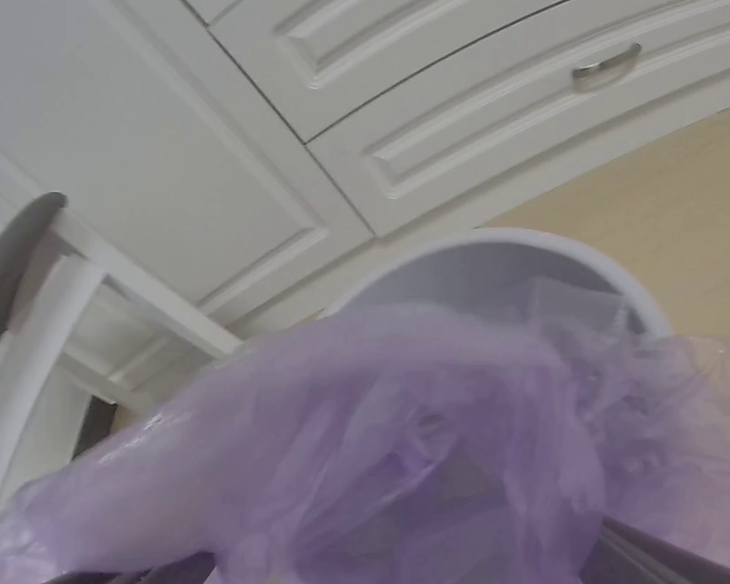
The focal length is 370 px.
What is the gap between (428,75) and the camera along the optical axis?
0.409 m

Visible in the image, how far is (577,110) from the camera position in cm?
43.8

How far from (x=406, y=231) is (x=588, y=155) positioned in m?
0.308

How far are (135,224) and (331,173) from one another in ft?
0.986

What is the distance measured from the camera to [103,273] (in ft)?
0.988

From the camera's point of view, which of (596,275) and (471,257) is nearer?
(596,275)

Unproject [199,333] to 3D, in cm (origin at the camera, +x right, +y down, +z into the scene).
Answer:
(-17.8, 4.2, 37.8)

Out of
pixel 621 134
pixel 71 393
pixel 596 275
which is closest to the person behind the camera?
pixel 596 275

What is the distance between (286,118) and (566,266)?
380 millimetres

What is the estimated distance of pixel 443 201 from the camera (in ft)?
1.750

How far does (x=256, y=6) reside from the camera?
0.340 metres

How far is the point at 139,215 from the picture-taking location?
49.5 centimetres

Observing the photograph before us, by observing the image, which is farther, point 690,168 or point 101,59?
point 690,168

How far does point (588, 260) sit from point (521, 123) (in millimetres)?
375

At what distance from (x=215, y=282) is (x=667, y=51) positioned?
2.515 feet

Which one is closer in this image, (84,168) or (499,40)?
(499,40)

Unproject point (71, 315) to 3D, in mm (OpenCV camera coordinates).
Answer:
(-247, 13, 264)

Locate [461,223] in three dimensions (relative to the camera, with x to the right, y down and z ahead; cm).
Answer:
(15.1, -11.0, 56.9)

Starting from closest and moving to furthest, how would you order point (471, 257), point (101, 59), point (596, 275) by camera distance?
point (596, 275) < point (471, 257) < point (101, 59)

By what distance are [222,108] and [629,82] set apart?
1.749ft

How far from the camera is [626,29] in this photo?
1.172 feet

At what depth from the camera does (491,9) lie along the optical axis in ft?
1.163

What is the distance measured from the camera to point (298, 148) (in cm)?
46.1
